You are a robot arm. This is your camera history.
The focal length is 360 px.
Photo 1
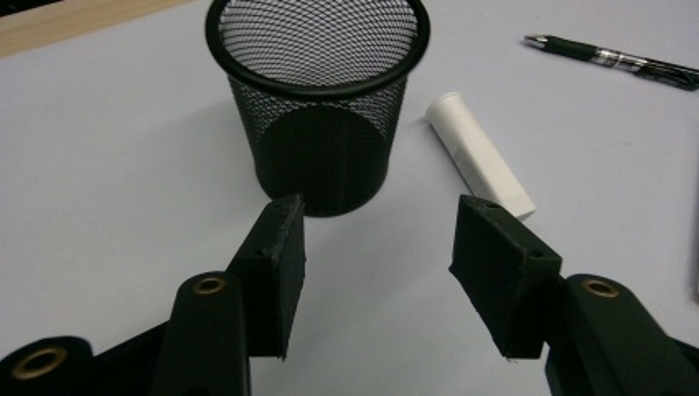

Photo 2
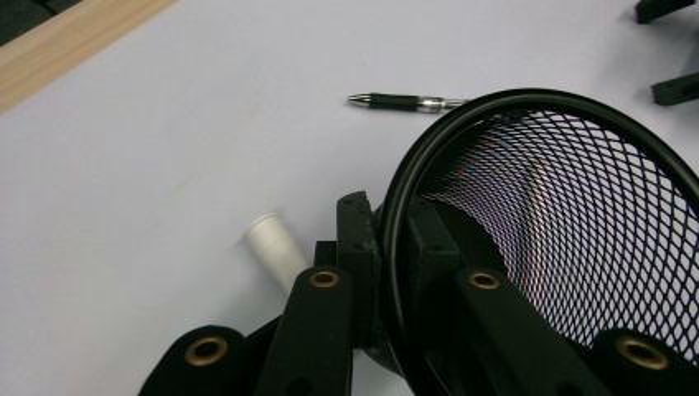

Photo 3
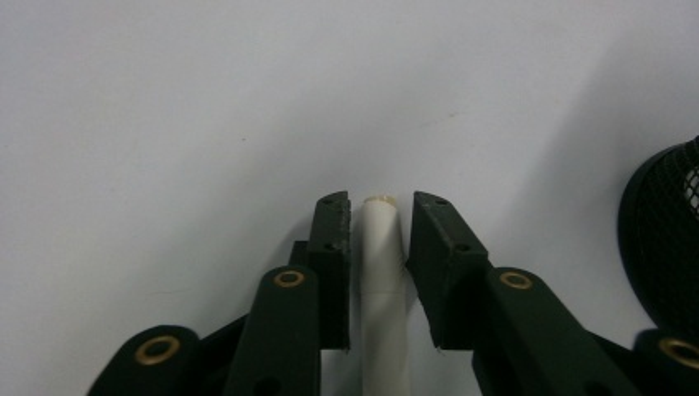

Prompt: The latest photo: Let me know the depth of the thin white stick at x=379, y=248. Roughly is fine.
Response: ~93 mm

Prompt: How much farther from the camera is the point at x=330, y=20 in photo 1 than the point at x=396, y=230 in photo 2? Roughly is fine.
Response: 96 mm

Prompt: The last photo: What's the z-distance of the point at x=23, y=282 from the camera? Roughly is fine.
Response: ~108 mm

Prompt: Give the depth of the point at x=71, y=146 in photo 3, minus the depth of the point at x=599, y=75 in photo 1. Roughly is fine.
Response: -158 mm

